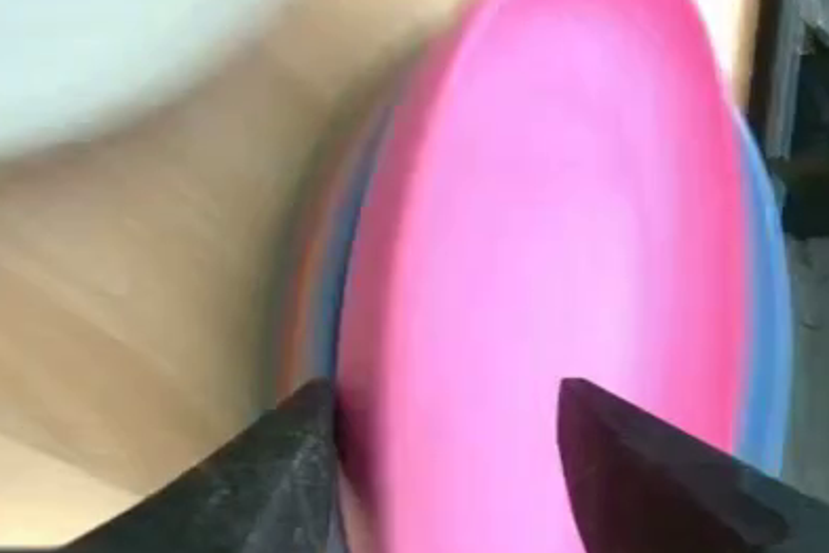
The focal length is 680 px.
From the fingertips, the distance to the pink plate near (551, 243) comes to 11.4cm.
